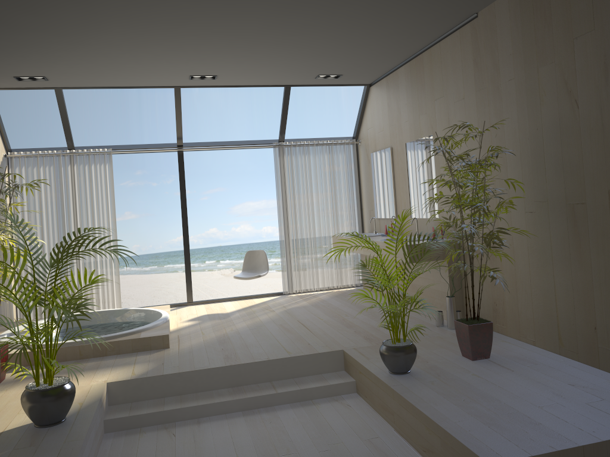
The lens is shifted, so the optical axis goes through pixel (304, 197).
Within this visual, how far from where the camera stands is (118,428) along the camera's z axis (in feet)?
11.9

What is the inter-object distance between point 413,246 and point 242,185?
505 inches

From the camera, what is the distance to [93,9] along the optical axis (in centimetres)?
389

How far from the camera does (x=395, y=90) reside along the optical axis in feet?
20.5

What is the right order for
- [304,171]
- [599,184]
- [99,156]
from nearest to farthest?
[599,184], [99,156], [304,171]

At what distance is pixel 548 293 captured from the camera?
388 cm

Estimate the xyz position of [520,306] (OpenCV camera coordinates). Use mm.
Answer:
(1721, 876, 4202)

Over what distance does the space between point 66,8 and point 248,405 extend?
3187 mm

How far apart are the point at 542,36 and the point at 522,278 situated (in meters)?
1.83

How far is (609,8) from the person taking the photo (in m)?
3.19

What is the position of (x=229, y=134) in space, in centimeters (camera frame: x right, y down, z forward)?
(-250, -205, 1737)

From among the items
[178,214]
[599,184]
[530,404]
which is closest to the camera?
[530,404]

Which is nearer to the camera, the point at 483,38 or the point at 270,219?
the point at 483,38

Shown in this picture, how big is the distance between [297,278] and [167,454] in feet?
13.5

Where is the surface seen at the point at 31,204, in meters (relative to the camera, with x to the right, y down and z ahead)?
(-3.34, 0.10, 6.45)

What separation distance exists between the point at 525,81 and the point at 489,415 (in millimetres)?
2445

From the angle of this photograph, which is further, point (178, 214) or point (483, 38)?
point (178, 214)

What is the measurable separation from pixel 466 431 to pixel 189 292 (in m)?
4.89

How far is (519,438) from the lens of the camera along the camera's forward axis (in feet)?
8.37

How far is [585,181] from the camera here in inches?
137

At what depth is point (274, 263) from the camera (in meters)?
17.4

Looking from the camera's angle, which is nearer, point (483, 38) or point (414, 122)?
point (483, 38)

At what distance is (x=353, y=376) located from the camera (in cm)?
411
